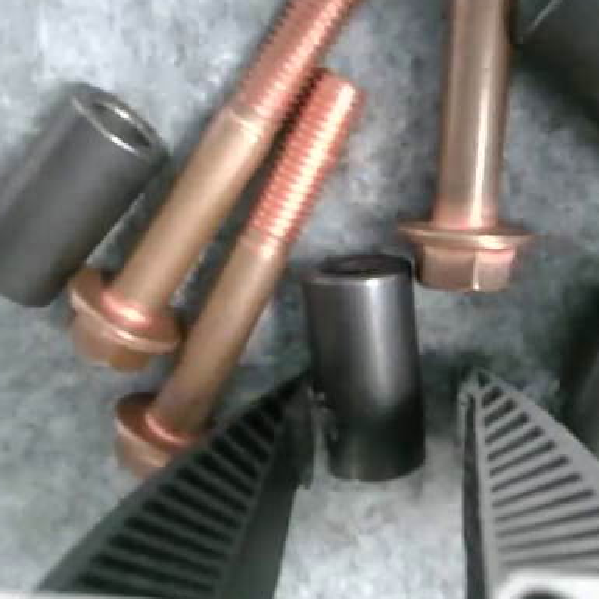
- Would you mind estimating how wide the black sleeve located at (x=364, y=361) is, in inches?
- around 0.7 in
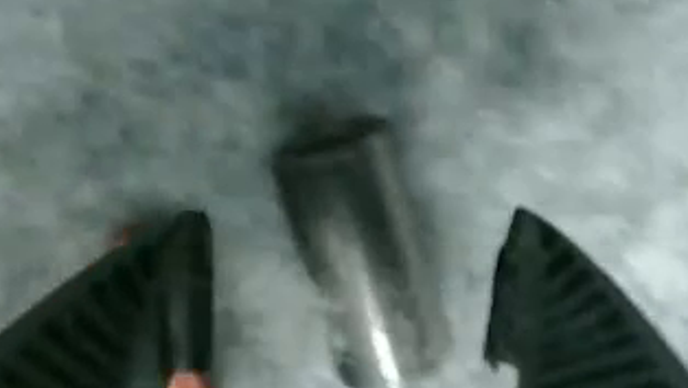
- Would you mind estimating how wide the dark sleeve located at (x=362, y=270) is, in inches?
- around 0.7 in
